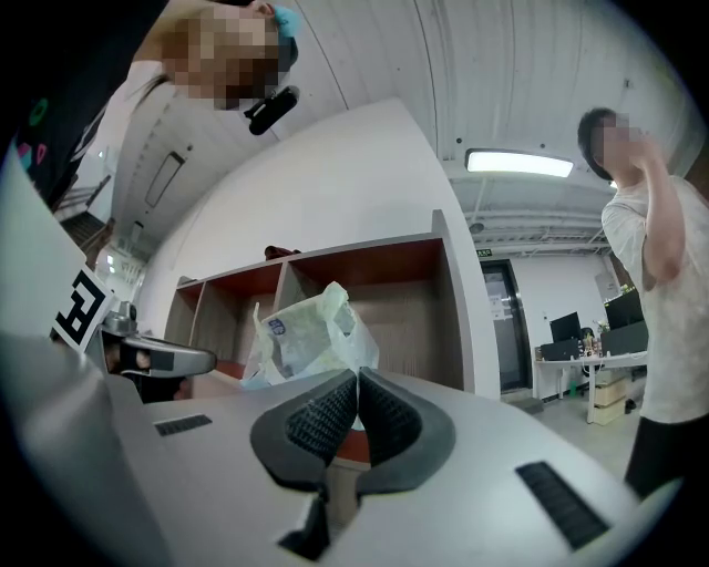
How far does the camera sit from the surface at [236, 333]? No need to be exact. 441mm
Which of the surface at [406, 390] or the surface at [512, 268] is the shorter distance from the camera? the surface at [406, 390]
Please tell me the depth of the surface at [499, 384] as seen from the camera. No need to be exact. 208mm
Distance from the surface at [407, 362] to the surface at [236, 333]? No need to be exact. 489mm
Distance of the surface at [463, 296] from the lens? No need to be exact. 168mm
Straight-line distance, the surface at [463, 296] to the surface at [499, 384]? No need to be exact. 204mm
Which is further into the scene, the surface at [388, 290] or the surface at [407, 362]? the surface at [388, 290]
